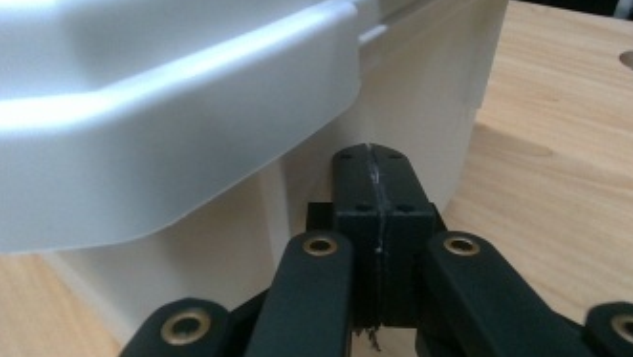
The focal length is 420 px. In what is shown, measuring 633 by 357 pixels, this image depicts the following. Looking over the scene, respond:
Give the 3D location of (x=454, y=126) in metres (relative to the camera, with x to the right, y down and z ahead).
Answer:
(0.060, -0.022, 0.178)

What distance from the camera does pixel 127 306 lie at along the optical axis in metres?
0.083

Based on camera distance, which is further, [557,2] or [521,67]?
[557,2]

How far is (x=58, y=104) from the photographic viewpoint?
4.9cm

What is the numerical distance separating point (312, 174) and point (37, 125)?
2.22 inches

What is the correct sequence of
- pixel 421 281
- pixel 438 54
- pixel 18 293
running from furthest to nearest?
pixel 18 293 → pixel 438 54 → pixel 421 281

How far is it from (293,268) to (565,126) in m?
0.258

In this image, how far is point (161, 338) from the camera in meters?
0.056

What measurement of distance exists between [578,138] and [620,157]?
2.5cm

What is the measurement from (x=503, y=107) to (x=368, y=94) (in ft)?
0.717

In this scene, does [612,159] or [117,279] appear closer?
[117,279]

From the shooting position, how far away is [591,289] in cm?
17.3

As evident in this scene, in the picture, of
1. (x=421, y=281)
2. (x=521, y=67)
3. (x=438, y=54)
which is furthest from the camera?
(x=521, y=67)

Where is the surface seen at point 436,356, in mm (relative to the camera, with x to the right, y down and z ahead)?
(21, 31, 72)

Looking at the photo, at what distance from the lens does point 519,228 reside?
20.0cm

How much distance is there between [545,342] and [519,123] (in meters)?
0.245

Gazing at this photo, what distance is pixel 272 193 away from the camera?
8.7cm

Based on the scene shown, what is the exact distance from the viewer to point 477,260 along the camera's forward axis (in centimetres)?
6.6

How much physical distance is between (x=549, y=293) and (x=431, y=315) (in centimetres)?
12.8

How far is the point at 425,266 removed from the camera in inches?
2.80

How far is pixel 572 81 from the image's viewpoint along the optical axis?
30.2 cm

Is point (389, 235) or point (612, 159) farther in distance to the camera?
point (612, 159)

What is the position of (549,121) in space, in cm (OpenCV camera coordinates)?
(15.2, -3.7, 26.6)
